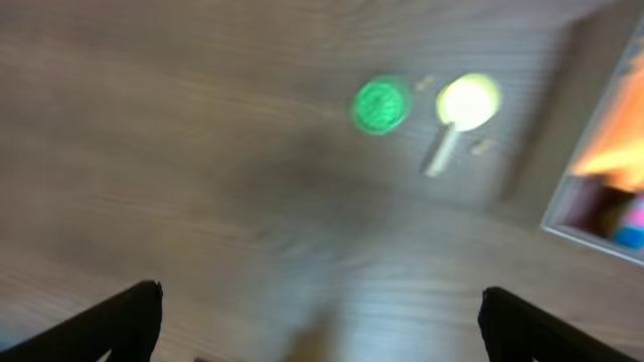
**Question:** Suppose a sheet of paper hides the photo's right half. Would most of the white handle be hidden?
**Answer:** Yes.

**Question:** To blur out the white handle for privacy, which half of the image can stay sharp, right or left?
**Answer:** Left.

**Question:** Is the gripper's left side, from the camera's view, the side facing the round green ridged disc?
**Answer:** No.

